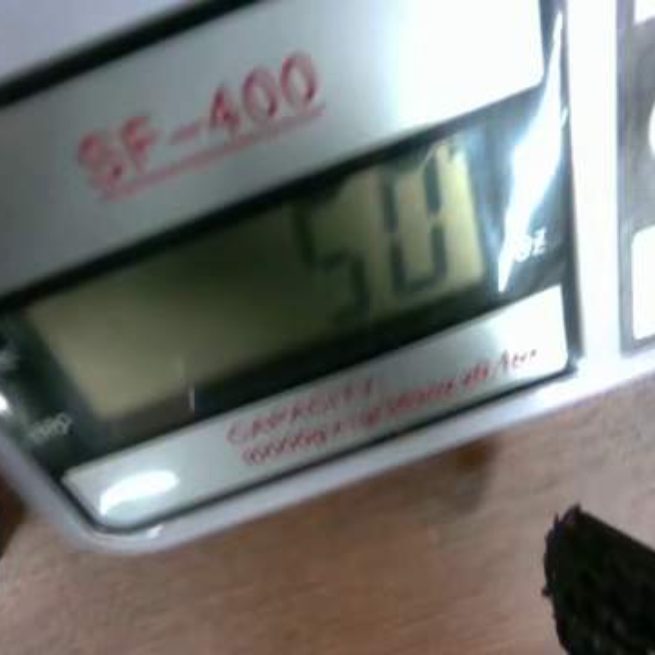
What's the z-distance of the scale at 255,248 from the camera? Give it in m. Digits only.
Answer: 0.061
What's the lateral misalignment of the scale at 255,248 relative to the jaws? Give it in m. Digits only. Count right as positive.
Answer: -0.002
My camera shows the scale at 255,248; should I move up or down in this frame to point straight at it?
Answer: up
